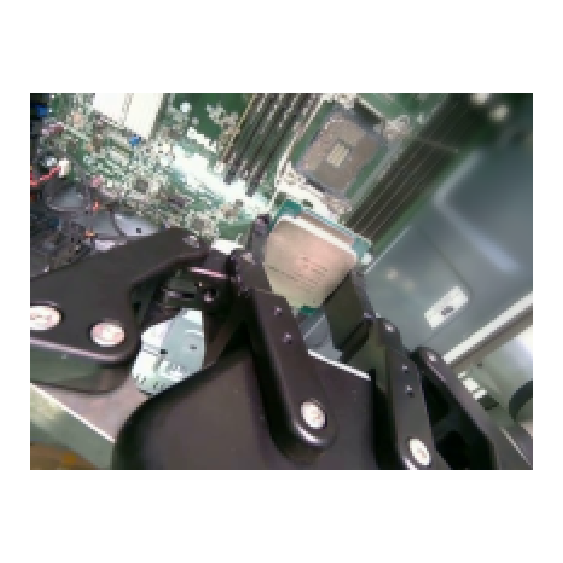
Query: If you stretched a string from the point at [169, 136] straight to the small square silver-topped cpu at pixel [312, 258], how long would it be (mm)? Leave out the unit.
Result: 183
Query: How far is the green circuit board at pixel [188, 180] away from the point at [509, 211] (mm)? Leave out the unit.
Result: 245
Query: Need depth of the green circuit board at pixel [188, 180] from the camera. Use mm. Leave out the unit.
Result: 272
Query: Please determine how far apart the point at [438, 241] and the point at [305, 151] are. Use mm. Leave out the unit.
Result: 128
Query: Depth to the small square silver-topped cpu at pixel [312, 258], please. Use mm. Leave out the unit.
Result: 144
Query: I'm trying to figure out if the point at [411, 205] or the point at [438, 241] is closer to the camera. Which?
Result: point at [438, 241]
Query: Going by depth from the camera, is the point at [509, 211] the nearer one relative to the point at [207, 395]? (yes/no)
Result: No.
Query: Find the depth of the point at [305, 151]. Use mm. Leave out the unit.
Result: 254
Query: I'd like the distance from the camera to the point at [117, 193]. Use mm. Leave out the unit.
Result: 278
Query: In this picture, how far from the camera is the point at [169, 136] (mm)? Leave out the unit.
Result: 251
